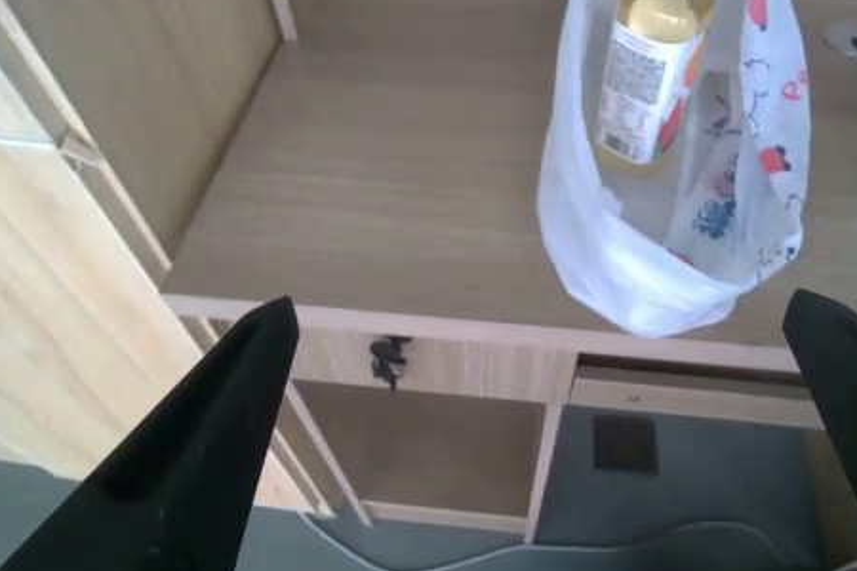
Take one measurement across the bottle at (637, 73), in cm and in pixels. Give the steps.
True size ≈ 6.5 cm
Edge pixels: (606, 67), (690, 85)
Size in pixels = √((690 − 606)² + (85 − 67)²) = 86 px
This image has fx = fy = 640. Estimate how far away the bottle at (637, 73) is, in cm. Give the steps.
Distance from the camera = focal length × true size / size in pixels = 640 × 6.5 / 86 = 48.4 cm
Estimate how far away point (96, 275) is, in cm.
53.2
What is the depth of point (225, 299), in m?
0.478
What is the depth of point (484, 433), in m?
1.073
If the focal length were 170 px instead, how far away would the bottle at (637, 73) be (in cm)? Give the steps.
Distance from the camera = focal length × true size / size in pixels = 170 × 6.5 / 86 = 12.8 cm
